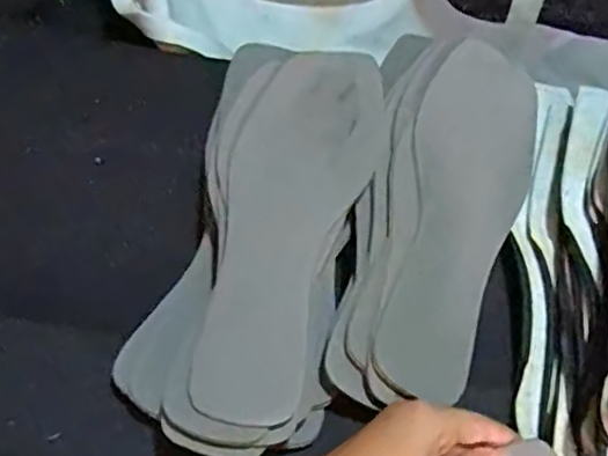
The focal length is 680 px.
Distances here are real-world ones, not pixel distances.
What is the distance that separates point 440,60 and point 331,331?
20.3 cm

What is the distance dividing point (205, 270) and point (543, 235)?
227 mm

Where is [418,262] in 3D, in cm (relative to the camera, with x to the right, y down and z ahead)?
(6.9, 2.1, 40.7)

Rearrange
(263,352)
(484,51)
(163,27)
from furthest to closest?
(163,27), (484,51), (263,352)

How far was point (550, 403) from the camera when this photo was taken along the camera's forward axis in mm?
393

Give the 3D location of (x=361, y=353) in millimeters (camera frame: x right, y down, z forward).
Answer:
(33, 70, 378)

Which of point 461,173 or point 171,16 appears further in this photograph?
point 171,16

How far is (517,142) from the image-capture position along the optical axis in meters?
0.448

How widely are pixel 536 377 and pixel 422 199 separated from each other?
129mm

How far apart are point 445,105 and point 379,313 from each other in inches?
5.92

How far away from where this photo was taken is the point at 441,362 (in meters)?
0.385

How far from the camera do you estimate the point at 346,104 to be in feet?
1.413

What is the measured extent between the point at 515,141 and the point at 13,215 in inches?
13.82

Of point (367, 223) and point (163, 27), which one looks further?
point (163, 27)

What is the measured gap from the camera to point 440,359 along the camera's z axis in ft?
1.265

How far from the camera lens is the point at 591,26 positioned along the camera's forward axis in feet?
2.008

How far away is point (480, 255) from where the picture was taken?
42.0cm

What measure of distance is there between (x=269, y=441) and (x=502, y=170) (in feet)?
0.752

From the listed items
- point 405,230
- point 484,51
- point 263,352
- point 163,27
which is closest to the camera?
point 263,352

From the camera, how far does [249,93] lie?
43.8cm

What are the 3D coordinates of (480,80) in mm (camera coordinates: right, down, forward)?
(118, -99, 451)

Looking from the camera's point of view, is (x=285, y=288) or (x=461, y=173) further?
(x=461, y=173)

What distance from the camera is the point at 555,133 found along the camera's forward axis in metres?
0.502
